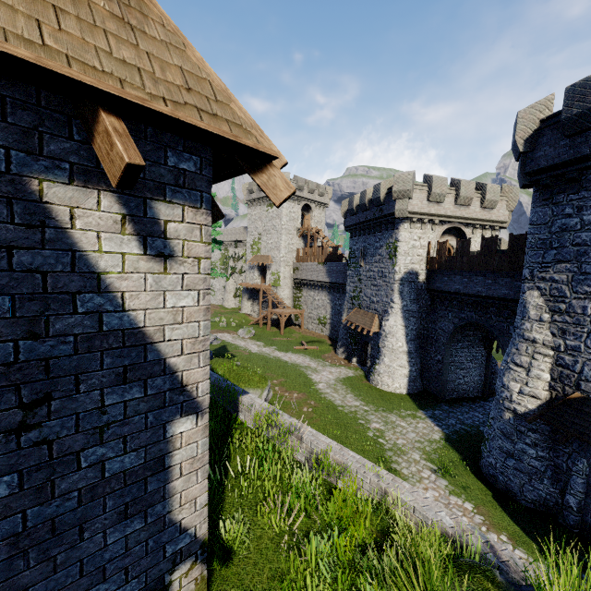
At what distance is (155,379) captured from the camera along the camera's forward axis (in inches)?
126

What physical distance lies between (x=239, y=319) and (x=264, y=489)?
4317cm

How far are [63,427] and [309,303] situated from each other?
137 ft

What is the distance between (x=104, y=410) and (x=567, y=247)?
637 inches

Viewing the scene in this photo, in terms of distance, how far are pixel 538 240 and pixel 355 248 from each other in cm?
1849

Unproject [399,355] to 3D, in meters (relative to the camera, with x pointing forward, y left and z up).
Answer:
(23.81, -8.37, -4.80)

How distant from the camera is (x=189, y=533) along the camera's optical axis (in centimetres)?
370

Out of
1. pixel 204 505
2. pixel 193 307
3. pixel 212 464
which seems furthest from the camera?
pixel 212 464

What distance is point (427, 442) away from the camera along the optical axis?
17.0 m

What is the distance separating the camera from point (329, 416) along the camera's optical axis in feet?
62.5

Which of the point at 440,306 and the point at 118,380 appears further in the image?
the point at 440,306

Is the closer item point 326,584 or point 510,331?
point 326,584

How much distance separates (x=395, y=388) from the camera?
2378 cm

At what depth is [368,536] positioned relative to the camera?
515 cm

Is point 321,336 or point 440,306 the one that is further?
point 321,336

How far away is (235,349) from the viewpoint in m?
33.7

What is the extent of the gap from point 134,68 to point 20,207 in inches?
59.1

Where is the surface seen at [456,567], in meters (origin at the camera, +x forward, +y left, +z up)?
(4.46, -2.43, -4.10)

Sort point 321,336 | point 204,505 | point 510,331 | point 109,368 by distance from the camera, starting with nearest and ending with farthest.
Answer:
1. point 109,368
2. point 204,505
3. point 510,331
4. point 321,336

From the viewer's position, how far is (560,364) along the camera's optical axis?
12.2 m

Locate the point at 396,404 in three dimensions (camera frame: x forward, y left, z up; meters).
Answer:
(21.77, -7.45, -7.99)

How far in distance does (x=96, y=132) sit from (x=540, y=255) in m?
16.4

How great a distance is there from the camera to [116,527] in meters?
3.09
